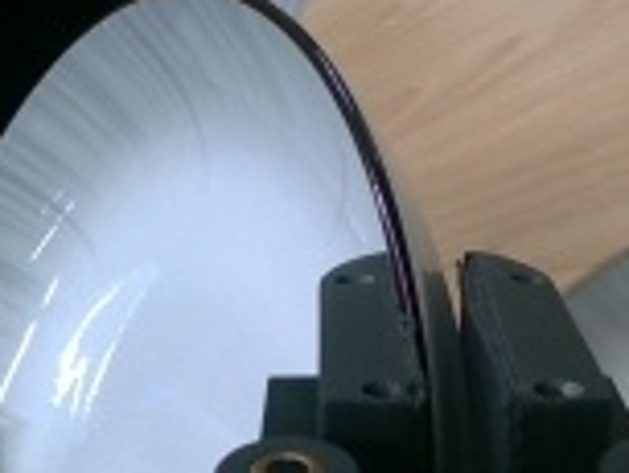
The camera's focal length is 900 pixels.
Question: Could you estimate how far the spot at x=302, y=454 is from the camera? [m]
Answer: 0.073 m

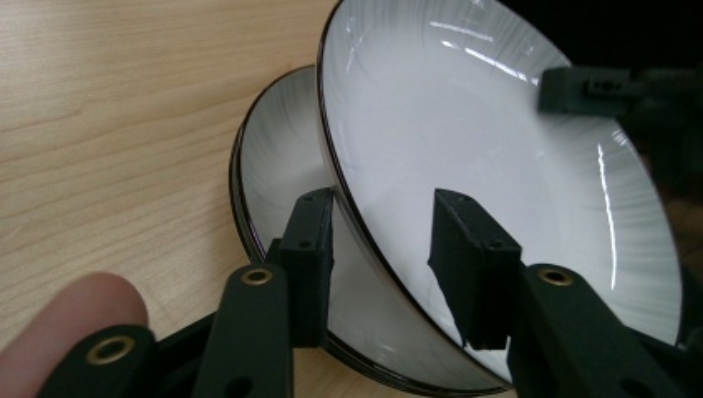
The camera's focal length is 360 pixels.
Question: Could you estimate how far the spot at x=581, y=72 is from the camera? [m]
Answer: 0.186 m

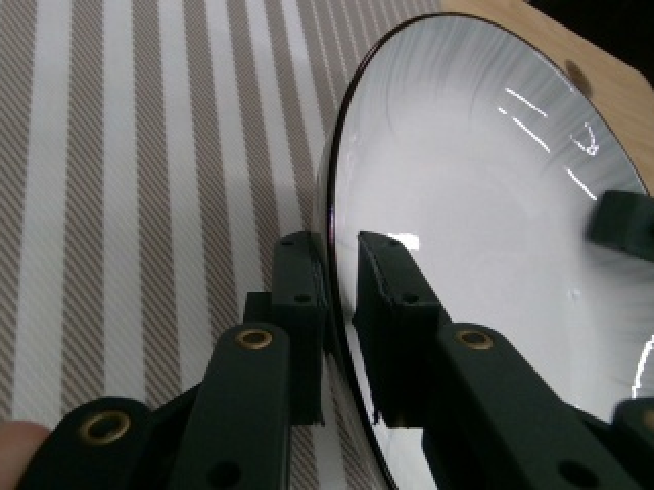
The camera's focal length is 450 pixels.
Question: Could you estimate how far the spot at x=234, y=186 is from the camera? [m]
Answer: 0.177 m

